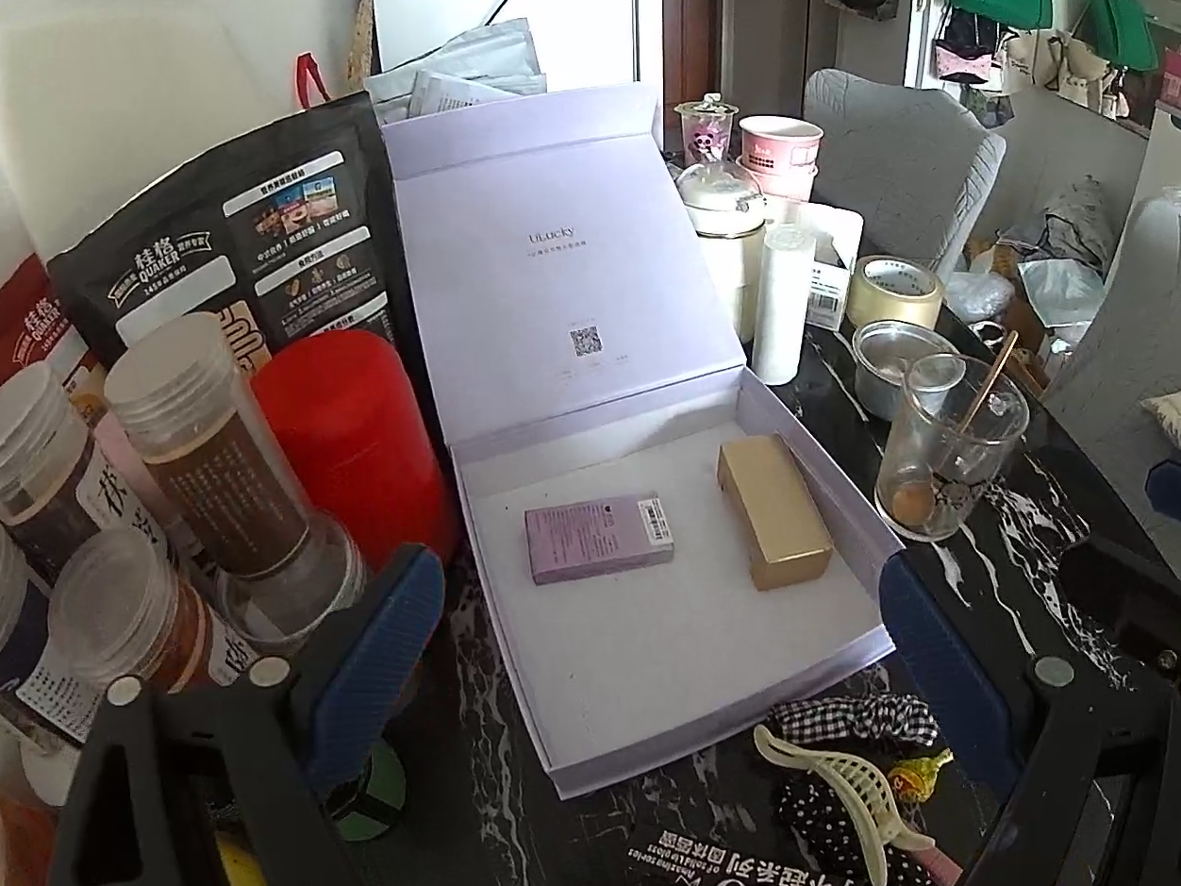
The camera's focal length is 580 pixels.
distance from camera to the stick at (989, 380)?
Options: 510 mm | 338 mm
338 mm
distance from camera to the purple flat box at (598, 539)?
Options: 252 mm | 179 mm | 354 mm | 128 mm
354 mm
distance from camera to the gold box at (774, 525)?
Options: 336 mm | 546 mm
336 mm
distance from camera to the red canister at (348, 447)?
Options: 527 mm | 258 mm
258 mm
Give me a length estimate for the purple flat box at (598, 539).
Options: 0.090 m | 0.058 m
0.090 m
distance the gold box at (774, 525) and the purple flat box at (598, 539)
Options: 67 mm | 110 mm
110 mm
